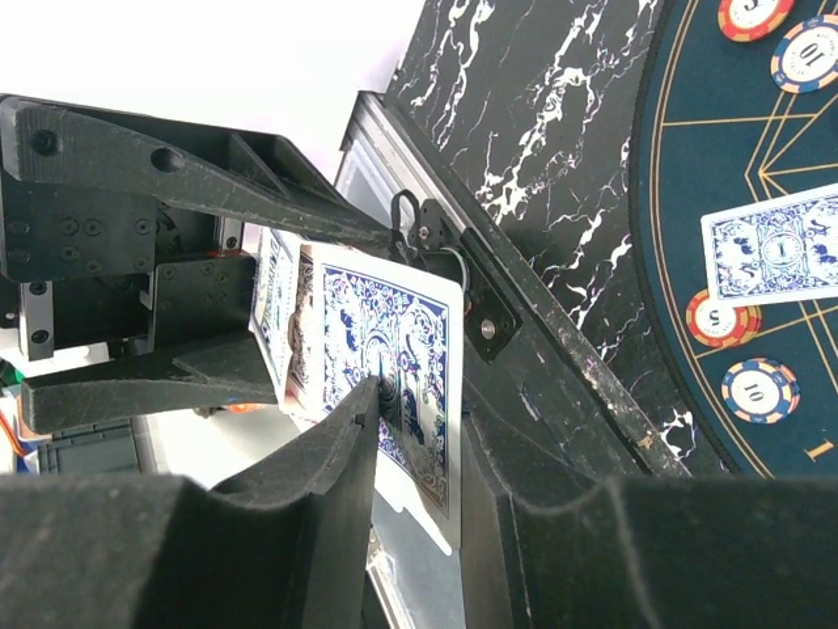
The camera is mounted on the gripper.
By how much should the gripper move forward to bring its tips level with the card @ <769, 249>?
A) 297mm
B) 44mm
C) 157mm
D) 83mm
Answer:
C
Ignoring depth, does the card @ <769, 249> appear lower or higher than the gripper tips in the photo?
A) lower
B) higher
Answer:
B
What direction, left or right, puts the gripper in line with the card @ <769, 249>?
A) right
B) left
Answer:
A
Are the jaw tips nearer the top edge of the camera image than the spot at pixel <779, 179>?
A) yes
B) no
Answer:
B
